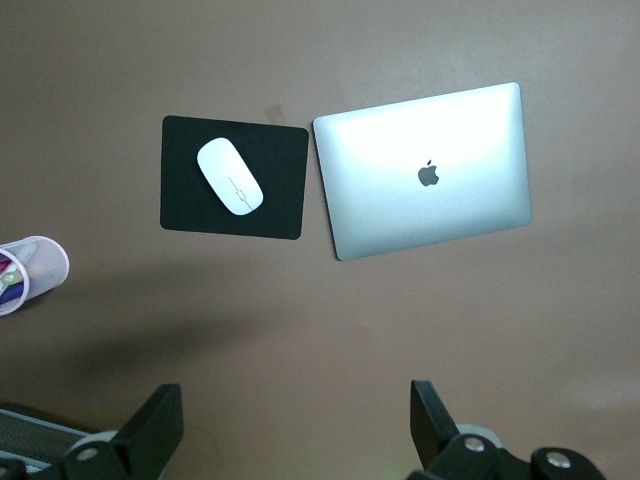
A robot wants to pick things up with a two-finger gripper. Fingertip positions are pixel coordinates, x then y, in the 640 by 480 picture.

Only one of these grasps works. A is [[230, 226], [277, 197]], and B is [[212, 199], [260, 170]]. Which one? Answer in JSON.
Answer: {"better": "B", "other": "slips"}

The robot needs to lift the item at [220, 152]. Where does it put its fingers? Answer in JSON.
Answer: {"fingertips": [[209, 191], [253, 162]]}

